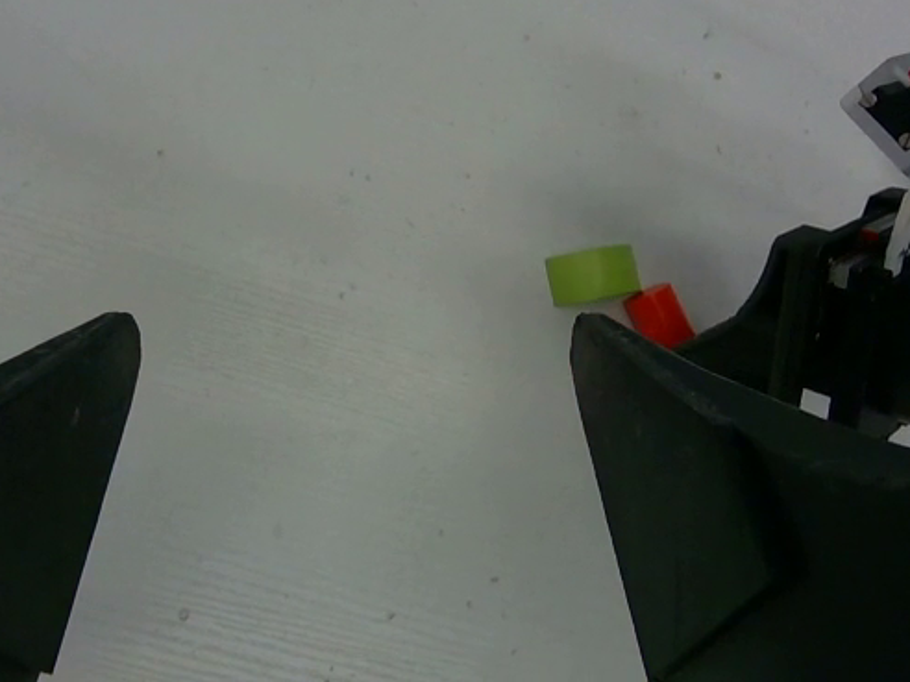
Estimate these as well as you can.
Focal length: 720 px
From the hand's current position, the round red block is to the right.
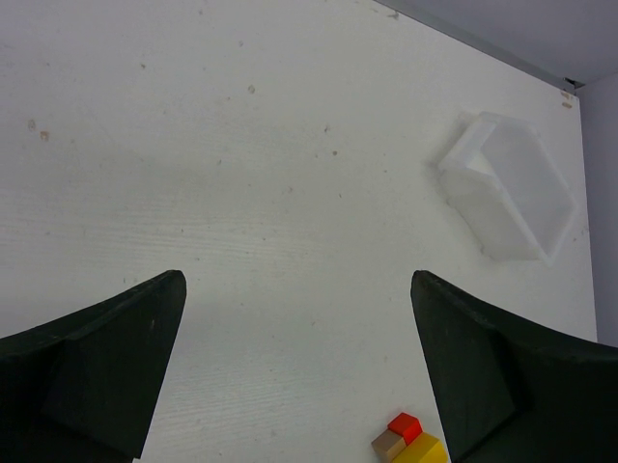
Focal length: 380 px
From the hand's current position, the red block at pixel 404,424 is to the right.
